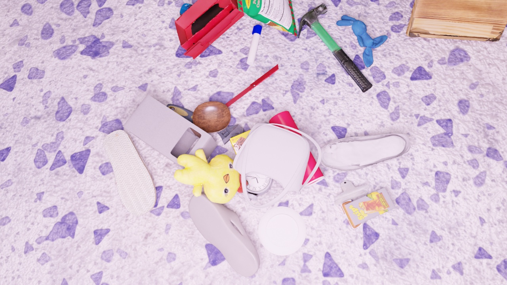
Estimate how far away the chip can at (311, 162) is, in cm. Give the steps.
Edges: (277, 113), (314, 182)
Real size across the view: about 22.7 cm
Size in pixels = sqrt((314 - 277)^2 + (182 - 113)^2) = 78 px
Focal length: about 360 px
Depth = focal length * real size / size in pixels = 360 * 22.7 / 78 = 104.8 cm
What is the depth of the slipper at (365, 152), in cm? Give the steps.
Edges: (321, 156), (409, 146)
Real size across the view: about 25.0 cm
Size in pixels = sqrt((409 - 321)^2 + (156 - 146)^2) = 89 px
Depth = focal length * real size / size in pixels = 360 * 25.0 / 89 = 101.1 cm
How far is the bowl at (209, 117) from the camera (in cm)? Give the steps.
Edges: (192, 117), (230, 117)
Real size across the view: about 11.5 cm
Size in pixels = 230 - 192 = 38 px
Depth = focal length * real size / size in pixels = 360 * 11.5 / 38 = 108.9 cm
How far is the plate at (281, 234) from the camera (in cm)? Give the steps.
Edges: (281, 206), (281, 255)
Real size across the view: about 13.9 cm
Size in pixels = 255 - 206 = 49 px
Depth = focal length * real size / size in pixels = 360 * 13.9 / 49 = 102.1 cm
